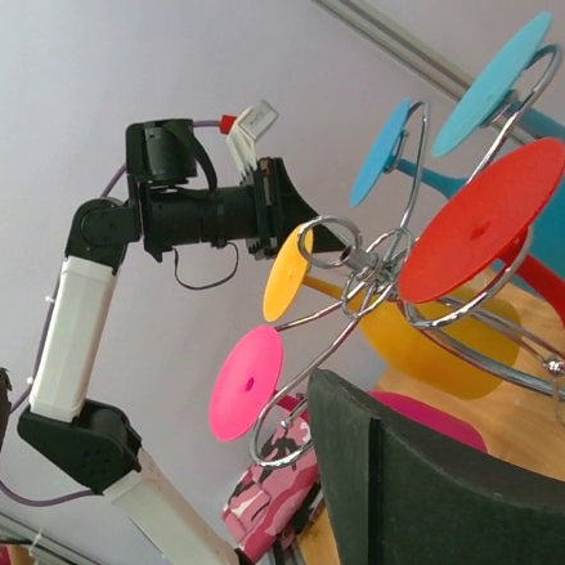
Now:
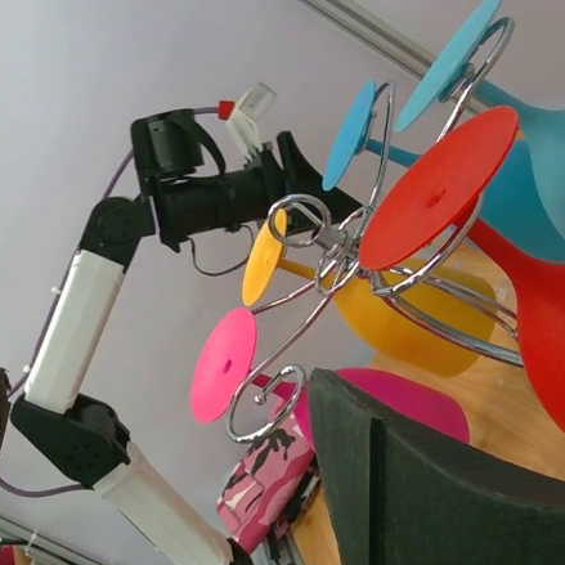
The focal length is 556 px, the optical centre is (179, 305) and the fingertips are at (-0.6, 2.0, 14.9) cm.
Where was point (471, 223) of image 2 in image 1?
[521, 260]
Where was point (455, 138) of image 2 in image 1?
[499, 169]
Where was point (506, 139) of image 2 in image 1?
[555, 174]
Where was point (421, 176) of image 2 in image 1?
[464, 207]
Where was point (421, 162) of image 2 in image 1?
[464, 191]
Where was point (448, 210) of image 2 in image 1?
[494, 244]
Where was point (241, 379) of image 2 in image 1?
[266, 399]
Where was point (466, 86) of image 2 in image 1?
[511, 114]
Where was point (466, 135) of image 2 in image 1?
[512, 167]
